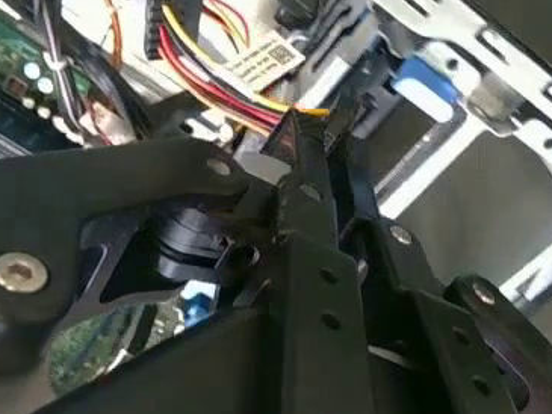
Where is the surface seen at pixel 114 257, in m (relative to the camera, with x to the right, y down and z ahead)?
(-0.026, 0.008, 0.099)

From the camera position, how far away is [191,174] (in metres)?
0.107

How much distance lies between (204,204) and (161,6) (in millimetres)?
83

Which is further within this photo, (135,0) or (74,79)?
(135,0)

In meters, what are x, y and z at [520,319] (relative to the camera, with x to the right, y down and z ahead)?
(0.047, 0.022, 0.116)

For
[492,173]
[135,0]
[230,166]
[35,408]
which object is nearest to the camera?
[35,408]

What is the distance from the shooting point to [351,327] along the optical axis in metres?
0.083

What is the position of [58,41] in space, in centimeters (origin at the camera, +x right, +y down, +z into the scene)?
(-8.9, -6.8, 24.3)

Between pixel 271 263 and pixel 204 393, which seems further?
pixel 271 263

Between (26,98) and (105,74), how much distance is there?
0.074 m

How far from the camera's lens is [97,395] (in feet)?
0.211

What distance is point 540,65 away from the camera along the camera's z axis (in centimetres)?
14.0

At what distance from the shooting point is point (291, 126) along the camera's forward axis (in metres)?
0.148

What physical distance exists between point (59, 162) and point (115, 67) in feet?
0.678

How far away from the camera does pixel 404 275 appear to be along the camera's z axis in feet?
0.372

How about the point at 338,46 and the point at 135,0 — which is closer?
the point at 338,46

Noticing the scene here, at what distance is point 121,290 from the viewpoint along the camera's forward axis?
103 millimetres

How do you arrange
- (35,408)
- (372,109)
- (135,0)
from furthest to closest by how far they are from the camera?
(135,0), (372,109), (35,408)

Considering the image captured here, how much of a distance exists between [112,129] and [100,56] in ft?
0.106

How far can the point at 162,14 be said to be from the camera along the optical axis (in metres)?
0.167

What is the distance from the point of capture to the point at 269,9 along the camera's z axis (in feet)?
0.996

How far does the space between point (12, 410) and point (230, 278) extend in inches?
2.00

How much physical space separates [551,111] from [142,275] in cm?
10.6
